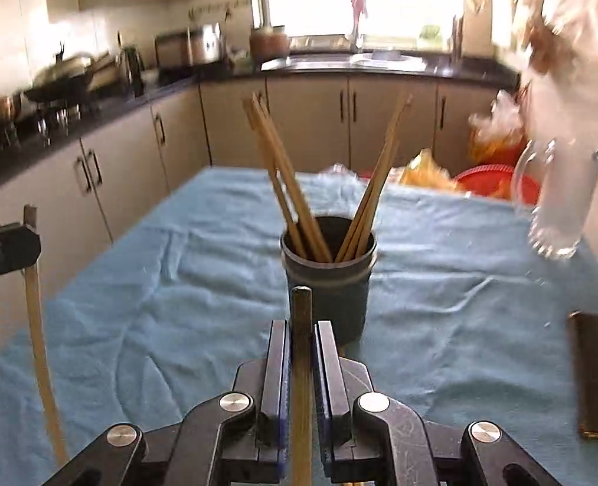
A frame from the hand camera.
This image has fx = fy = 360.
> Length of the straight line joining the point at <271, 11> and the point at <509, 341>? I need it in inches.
86.4 inches
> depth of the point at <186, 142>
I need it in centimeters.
160.5 centimeters
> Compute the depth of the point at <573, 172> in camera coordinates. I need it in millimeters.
359 millimeters
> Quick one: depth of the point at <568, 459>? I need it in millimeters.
199 millimeters
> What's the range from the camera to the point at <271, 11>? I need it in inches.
73.7 inches
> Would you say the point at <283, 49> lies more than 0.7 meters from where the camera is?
Yes
